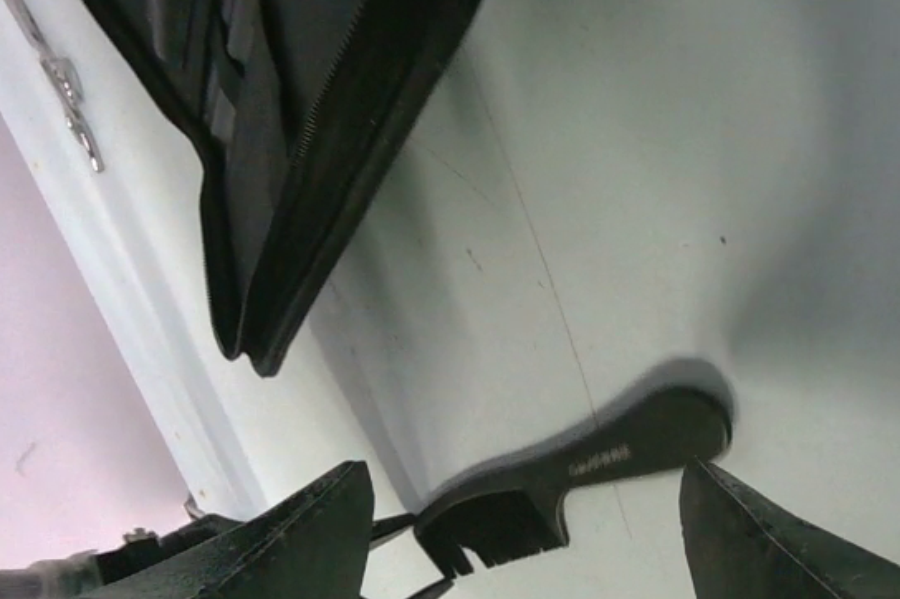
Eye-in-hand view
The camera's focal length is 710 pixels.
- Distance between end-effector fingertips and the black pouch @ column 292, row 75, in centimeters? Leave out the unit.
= 14.1
